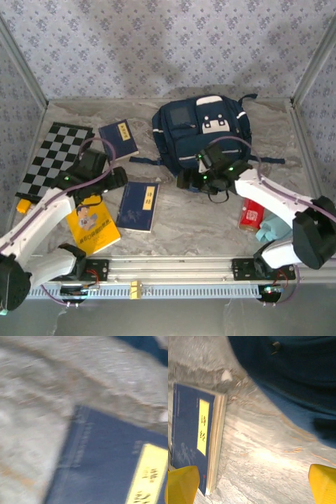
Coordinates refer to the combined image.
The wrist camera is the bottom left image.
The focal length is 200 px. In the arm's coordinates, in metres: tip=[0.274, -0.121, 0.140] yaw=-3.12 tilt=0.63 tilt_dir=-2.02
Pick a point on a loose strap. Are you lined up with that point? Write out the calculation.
Loose strap: at (136, 338)
Where the gripper would land if it went straight down: (37, 458)
Gap right in the picture ≈ 0.118 m
Gap up in the picture ≈ 0.143 m
Picture right, in the arm's axes = (cos(yaw), sin(yaw)) = (cos(-3.12), sin(-3.12)) = (-1.000, -0.022)
Picture up, in the arm's axes = (-sin(yaw), cos(yaw)) = (0.022, -1.000)
Move = gap right × picture right + gap up × picture up = 0.118 × (-1.000, -0.022) + 0.143 × (0.022, -1.000) = (-0.115, -0.146) m
New position = tip + move = (0.274, -0.121) + (-0.115, -0.146) = (0.159, -0.267) m
Distance to move = √((-0.115)² + (-0.146)²) = 0.186 m
Lined up (within 0.02 m)? 0.186 ≥ 0.02, so no
